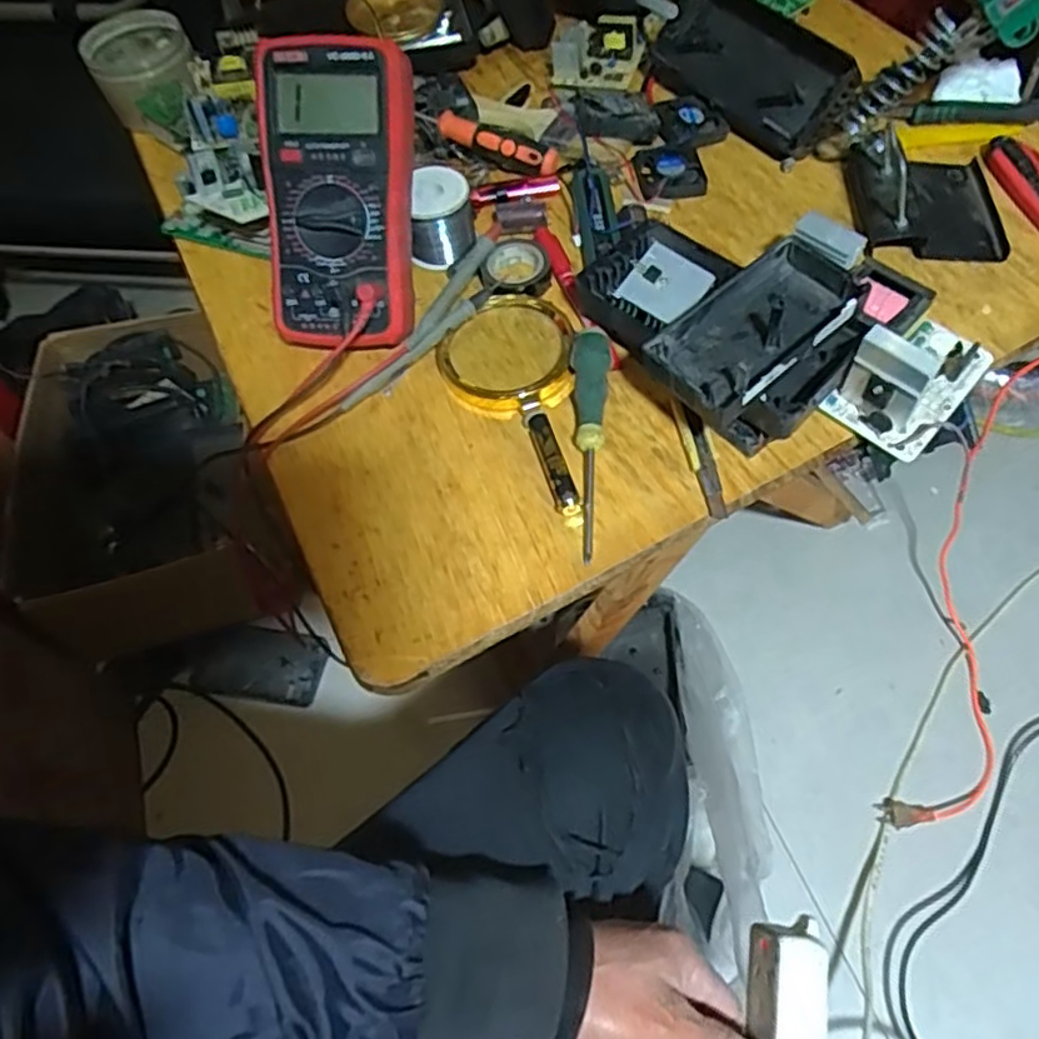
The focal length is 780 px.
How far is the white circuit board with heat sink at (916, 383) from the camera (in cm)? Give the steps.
Opposite edges: (945, 327), (869, 444)
True size parallel to the image plane ~ 8.5 cm
Size in pixels = sqrt((945 - 869)**2 + (444 - 327)**2) = 140 px
Distance from the camera = focal length * true size / size in pixels = 780 * 8.5 / 140 = 47.4 cm
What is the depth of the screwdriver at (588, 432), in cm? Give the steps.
Opposite edges: (606, 334), (583, 562)
True size parallel to the image plane ~ 13.9 cm
Size in pixels = sqrt((606 - 583)**2 + (562 - 334)**2) = 229 px
Distance from the camera = focal length * true size / size in pixels = 780 * 13.9 / 229 = 47.3 cm
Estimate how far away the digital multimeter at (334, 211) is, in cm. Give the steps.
Opposite edges: (334, 35), (334, 349)
True size parallel to the image plane ~ 19.9 cm
Size in pixels = 349 - 35 = 314 px
Distance from the camera = focal length * true size / size in pixels = 780 * 19.9 / 314 = 49.4 cm
